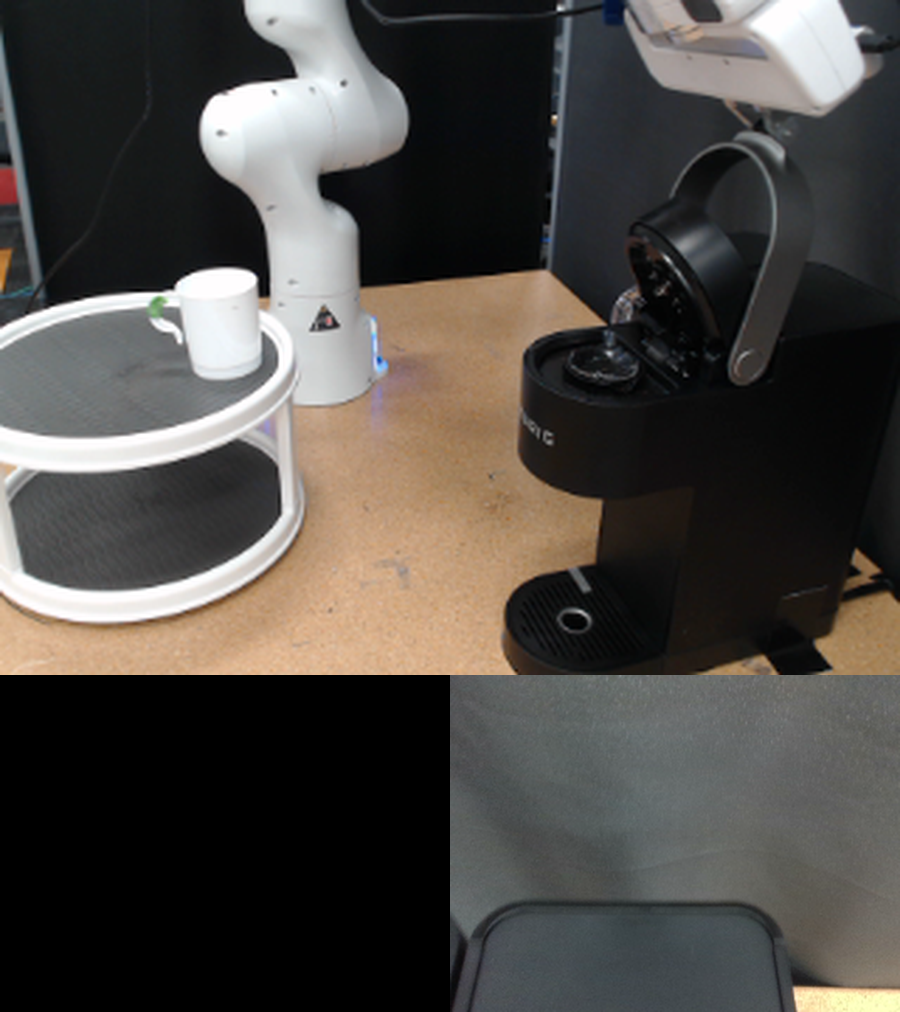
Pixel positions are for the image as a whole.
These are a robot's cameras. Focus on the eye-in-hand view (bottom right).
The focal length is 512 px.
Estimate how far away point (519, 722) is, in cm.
25.0
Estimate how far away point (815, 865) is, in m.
0.362
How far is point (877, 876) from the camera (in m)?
0.350
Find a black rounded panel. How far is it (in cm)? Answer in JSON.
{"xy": [621, 982], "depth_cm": 18.7}
